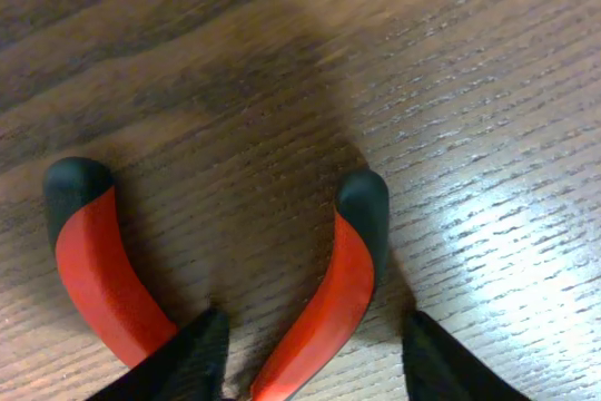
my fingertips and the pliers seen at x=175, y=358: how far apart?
3.9 cm

